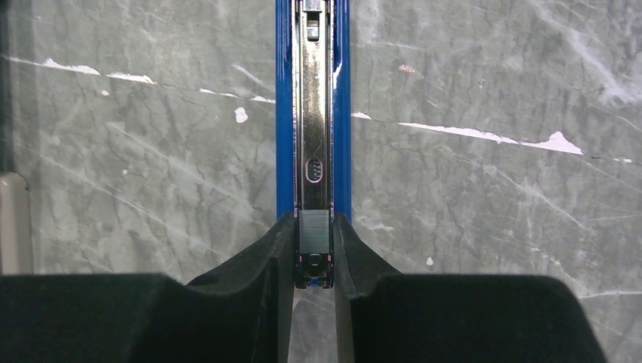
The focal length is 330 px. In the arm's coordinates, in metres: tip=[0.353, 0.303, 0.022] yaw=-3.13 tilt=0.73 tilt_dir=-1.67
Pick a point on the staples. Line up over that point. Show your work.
Staples: pixel (313, 234)
Going straight down, the gripper lands at: (314, 221)
Error right in the picture ~ -0.002 m
Error up in the picture ~ -0.002 m
Picture right, in the arm's axes = (cos(yaw), sin(yaw)) = (cos(-3.13), sin(-3.13)) = (-1.000, -0.012)
Picture up, in the arm's axes = (-sin(yaw), cos(yaw)) = (0.012, -1.000)
Move = error right * picture right + error up * picture up = -0.002 * (-1.000, -0.012) + (-0.002) * (0.012, -1.000) = (0.002, 0.002) m
Goal = tip + move = (0.353, 0.303) + (0.002, 0.002) = (0.355, 0.305) m
Length of the move = sqrt(0.002**2 + 0.002**2) = 0.003 m
Already lined up (within 0.02 m)? 0.003 < 0.02, so yes
